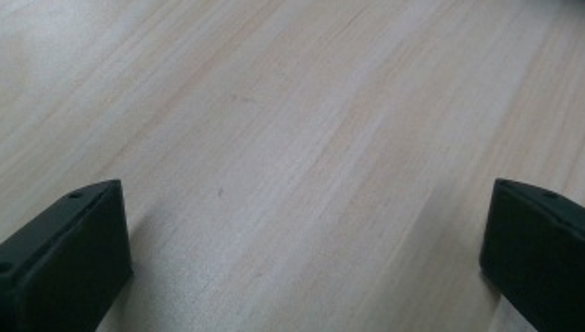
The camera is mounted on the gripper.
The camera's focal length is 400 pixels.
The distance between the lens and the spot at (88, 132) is 115 millimetres.
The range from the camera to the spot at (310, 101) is 125 millimetres.
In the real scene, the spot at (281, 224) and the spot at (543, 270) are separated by 58 millimetres, point to point.
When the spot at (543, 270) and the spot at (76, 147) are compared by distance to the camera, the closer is the spot at (543, 270).
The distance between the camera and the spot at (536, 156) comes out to 121 millimetres.
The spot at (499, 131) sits 124 millimetres from the camera.
